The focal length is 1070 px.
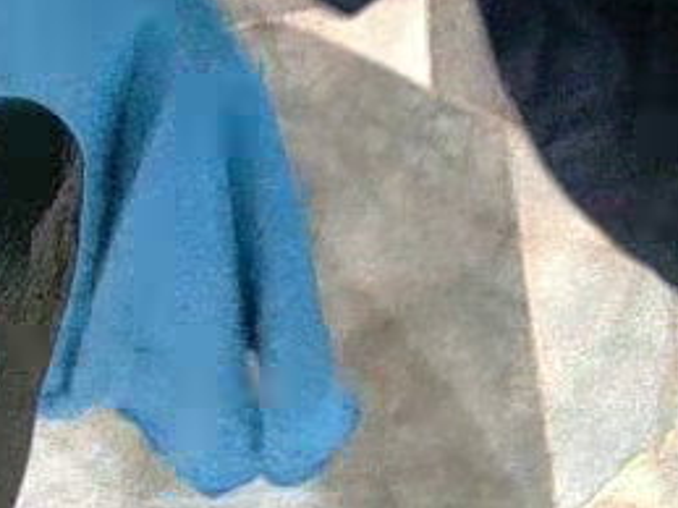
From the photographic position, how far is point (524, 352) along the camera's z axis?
80.7 centimetres

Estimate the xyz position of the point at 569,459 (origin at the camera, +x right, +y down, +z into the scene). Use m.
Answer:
(0.164, 0.145, 0.783)

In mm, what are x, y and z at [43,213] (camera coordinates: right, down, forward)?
(-24, -3, 89)

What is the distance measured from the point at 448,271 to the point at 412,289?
0.106 ft

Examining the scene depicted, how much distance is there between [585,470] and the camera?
2.564 ft

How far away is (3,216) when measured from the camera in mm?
81

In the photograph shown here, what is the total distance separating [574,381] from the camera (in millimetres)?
802

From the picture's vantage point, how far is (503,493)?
77.1 centimetres

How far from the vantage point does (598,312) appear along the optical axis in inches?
32.35

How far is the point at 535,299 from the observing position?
821mm

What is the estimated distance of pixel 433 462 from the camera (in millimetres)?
775

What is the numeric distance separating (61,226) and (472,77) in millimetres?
808

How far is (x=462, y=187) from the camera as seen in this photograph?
2.777ft

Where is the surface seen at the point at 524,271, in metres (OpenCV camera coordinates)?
(0.143, 0.012, 0.829)

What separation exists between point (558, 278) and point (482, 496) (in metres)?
0.174
